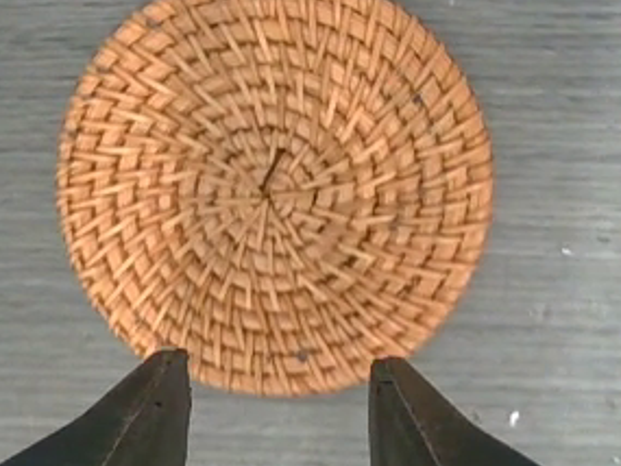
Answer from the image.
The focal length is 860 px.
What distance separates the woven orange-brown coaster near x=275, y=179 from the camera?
19.4 cm
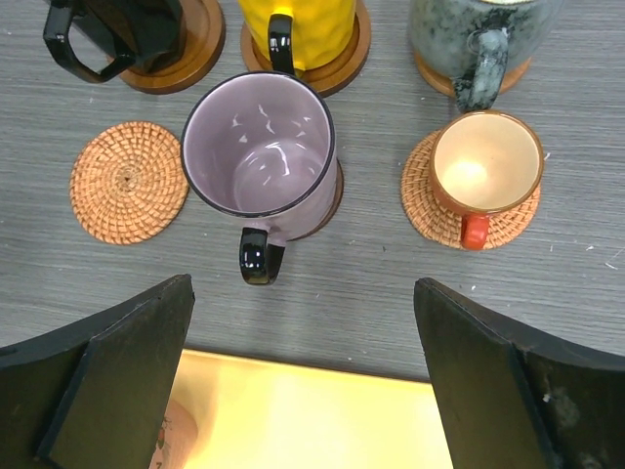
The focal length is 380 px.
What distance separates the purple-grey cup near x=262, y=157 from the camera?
30.5 cm
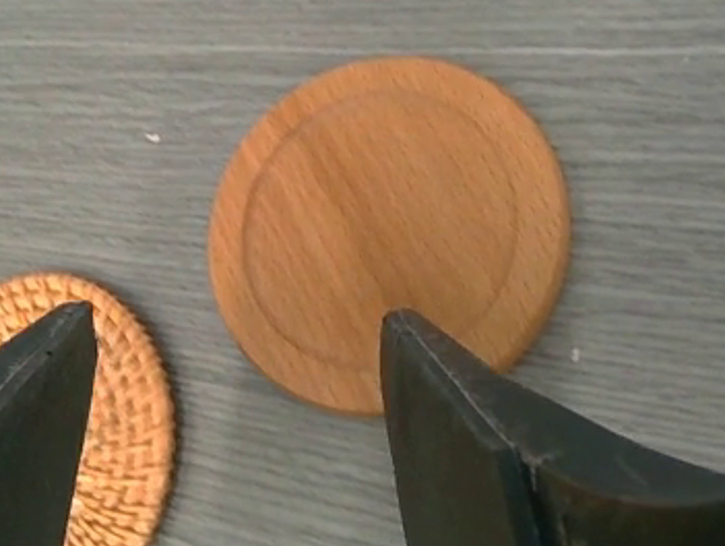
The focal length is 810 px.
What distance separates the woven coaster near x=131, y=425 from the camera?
20.8 cm
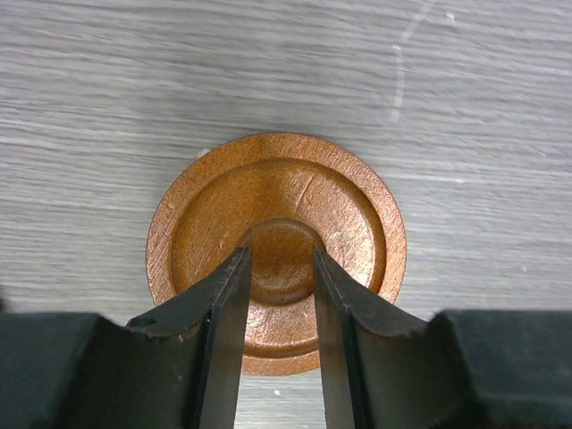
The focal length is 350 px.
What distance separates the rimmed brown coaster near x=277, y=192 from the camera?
14.0 cm
